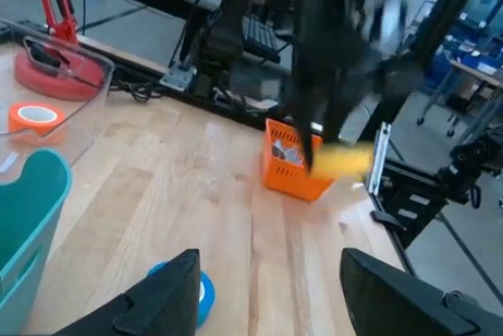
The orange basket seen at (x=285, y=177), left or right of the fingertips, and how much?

right: 6.1 centimeters

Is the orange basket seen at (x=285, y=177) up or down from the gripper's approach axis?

down

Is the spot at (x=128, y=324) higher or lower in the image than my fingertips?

lower

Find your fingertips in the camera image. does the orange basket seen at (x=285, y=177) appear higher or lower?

higher

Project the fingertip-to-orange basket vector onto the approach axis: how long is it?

40.8 centimeters

